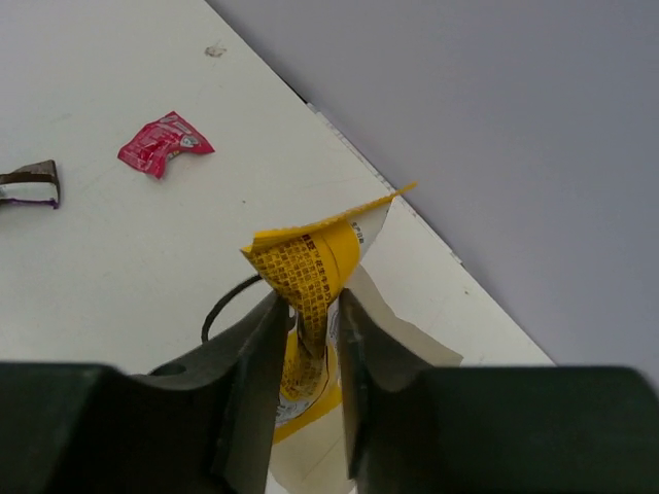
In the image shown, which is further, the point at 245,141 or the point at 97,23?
the point at 97,23

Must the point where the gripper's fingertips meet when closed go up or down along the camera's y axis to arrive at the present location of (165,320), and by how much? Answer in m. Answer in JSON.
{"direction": "down", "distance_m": 0.059}

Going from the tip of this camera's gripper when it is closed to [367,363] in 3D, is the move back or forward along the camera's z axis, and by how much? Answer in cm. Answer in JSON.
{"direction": "back", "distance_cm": 7.0}

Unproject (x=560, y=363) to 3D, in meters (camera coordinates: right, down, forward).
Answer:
(0.280, 0.134, 0.485)

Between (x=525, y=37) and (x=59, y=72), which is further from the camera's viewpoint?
(x=59, y=72)

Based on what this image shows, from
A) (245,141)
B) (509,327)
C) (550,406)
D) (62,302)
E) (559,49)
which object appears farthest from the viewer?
(245,141)

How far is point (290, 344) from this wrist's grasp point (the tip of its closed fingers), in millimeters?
20

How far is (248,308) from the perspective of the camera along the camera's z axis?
46.5cm

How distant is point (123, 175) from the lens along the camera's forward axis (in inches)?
20.11

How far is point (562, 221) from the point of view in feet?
1.21

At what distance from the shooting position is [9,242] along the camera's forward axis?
459 mm

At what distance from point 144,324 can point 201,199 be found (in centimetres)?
16.8

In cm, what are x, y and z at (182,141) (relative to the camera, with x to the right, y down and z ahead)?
(-19.0, -14.4, 51.9)

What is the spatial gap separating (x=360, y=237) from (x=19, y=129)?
57.8cm

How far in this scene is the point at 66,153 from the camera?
1.682ft

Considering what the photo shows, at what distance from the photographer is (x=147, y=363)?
42.8 centimetres

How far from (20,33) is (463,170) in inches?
25.68

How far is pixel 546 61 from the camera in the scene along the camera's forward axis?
0.985 ft

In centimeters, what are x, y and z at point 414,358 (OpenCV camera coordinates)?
(1.7, 2.2, 8.3)

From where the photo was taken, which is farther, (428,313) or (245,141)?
(245,141)

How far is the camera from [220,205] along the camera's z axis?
0.51 metres

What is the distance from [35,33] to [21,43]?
0.03 metres

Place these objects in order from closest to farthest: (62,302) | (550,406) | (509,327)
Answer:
(550,406), (62,302), (509,327)

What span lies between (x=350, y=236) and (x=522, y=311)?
41.9 cm

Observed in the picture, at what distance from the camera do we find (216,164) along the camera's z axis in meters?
0.54

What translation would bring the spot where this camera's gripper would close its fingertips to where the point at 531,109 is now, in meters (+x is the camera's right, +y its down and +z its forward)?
(0.174, -0.136, 0.182)

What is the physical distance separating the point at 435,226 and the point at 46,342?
0.47m
